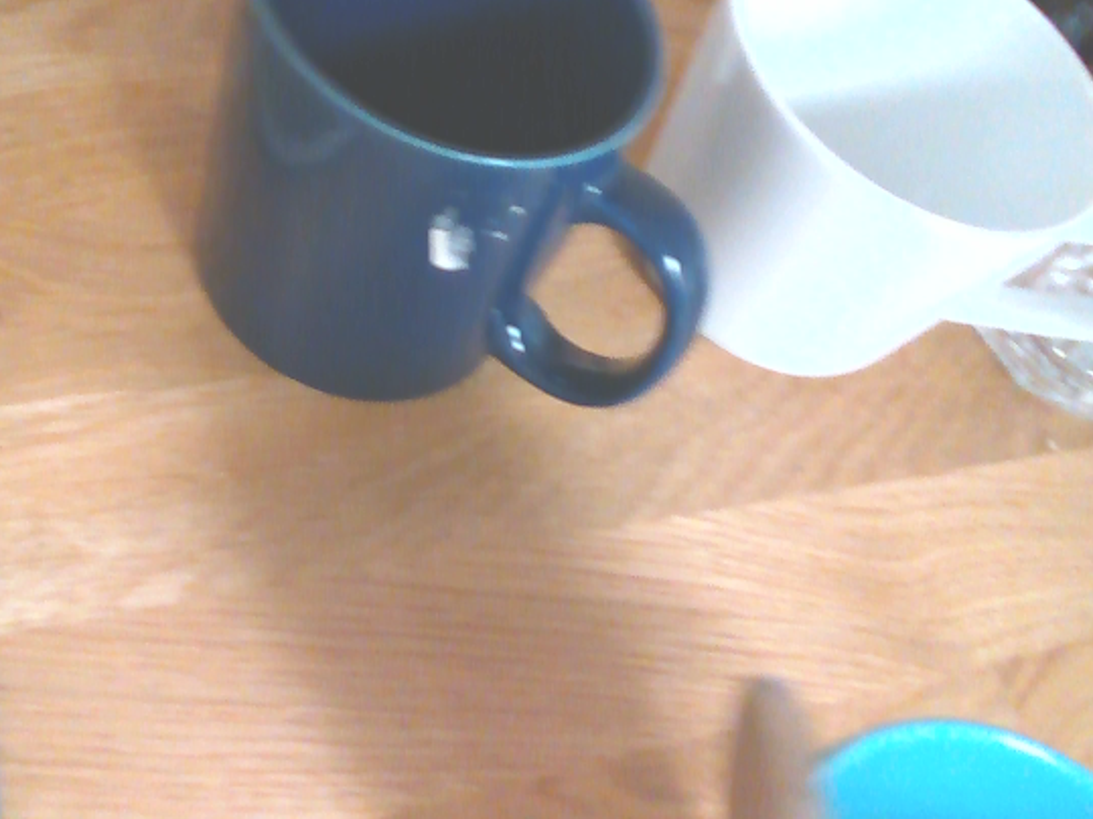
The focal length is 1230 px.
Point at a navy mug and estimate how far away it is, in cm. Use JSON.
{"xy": [408, 153], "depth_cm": 23.2}
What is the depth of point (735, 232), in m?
0.325
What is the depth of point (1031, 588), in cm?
34.9
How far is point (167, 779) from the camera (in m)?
0.253
